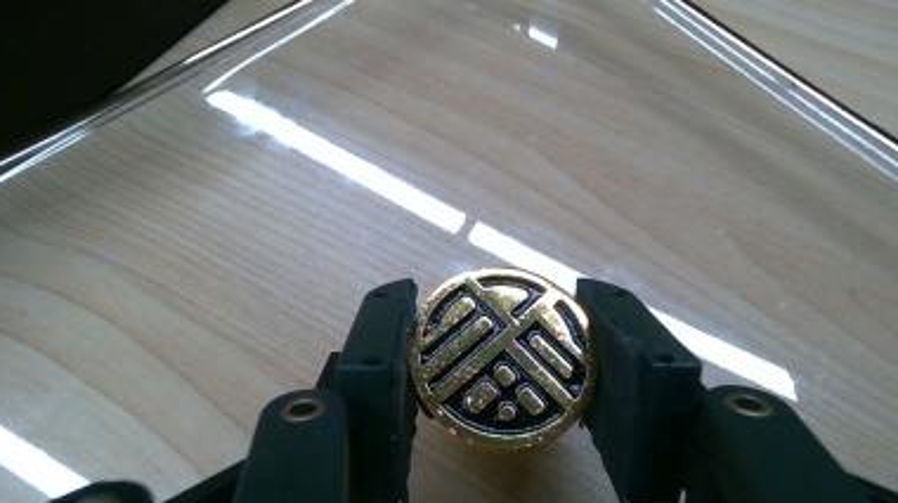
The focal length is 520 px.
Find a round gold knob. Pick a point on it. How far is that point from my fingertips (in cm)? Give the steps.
Where the fingertips would meet: at (493, 313), depth ≈ 11.2 cm
Round gold knob: at (499, 364), depth ≈ 8.3 cm
Ahead = object depth - fingertip depth = 8.3 - 11.2 = -2.9 cm
Right of the fingertips ≈ -0.1 cm
Down from the fingertips ≈ 0.7 cm
Straight-line distance = √(ahead² + right² + down²) = √((-2.9)² + (-0.1)² + 0.7²) = 3.0 cm
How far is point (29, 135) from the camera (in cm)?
15.1
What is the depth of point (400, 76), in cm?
17.4
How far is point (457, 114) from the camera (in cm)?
16.6
